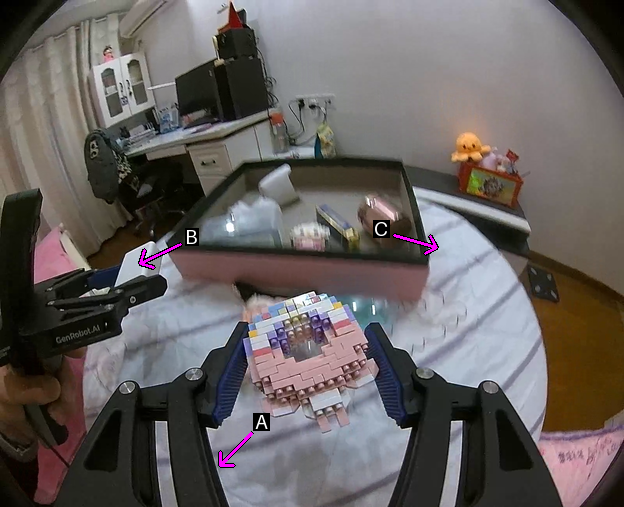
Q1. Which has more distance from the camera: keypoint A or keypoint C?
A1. Keypoint C.

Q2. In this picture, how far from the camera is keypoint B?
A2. 16.9 cm.

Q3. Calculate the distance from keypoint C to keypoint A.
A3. 31.5 cm.

